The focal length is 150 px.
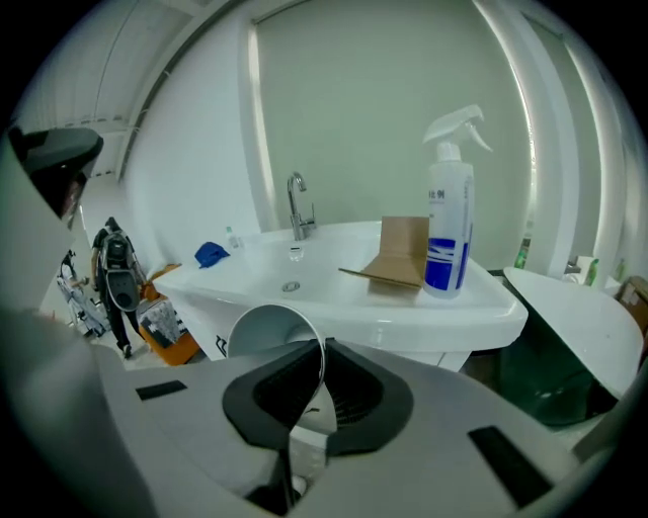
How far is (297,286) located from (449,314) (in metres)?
0.451

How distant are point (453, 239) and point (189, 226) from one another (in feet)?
4.914

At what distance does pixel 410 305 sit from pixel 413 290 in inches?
1.43

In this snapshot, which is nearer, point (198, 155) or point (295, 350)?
point (295, 350)

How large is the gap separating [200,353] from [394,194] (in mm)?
1740

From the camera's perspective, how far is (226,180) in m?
0.708

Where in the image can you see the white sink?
[405, 309]

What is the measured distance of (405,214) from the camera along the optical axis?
68.5cm

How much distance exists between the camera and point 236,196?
73.0cm

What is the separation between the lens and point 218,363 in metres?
0.061

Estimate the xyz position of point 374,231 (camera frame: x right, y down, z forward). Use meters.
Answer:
(0.195, -0.127, 0.556)

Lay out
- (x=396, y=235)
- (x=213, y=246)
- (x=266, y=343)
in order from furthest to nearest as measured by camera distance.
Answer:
(x=213, y=246) > (x=396, y=235) > (x=266, y=343)

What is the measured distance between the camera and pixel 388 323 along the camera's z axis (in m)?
0.154

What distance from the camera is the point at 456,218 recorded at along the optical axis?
14.6 centimetres

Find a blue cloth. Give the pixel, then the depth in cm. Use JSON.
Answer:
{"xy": [211, 254], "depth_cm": 59.3}

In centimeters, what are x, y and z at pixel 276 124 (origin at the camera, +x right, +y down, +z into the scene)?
(-26.0, -79.2, 66.6)

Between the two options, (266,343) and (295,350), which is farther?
(266,343)

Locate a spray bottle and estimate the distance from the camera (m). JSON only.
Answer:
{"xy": [448, 218], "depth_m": 0.154}

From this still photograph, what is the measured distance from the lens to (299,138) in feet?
2.202

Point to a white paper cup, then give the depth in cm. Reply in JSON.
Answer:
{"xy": [265, 329], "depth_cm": 12.5}

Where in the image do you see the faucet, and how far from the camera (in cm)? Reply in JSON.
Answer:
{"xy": [297, 228], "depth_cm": 62.1}

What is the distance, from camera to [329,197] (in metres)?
0.762
